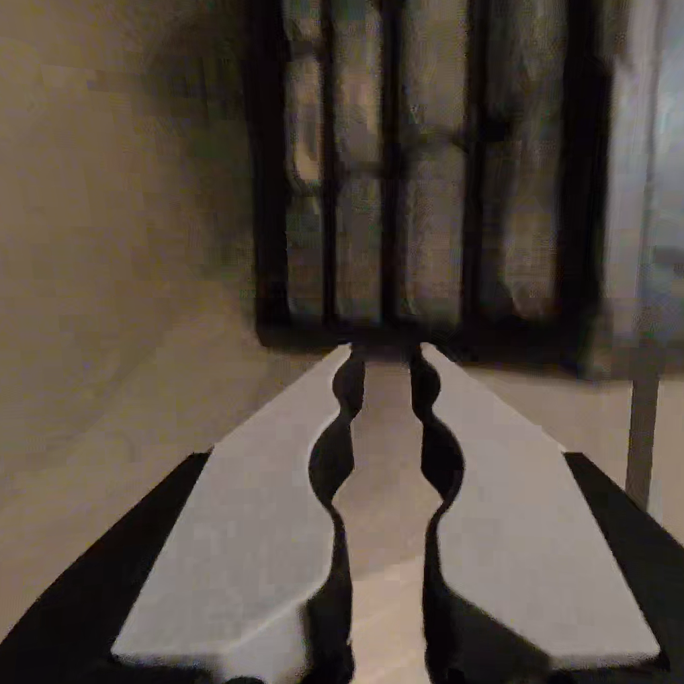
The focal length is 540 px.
**How far apart, point to point, are the spot at (67, 103) and the spot at (522, 59)?
a. 106 mm
b. 204 mm**
b.

**How far apart, point to point, are the spot at (315, 145) and the spot at (536, 466)?
a. 200 mm
b. 434 mm
c. 92 mm**
a.

**How far apart, point to point, are the spot at (317, 160) and the spot at (594, 602)?
a. 222 mm
b. 137 mm
c. 358 mm**
a.

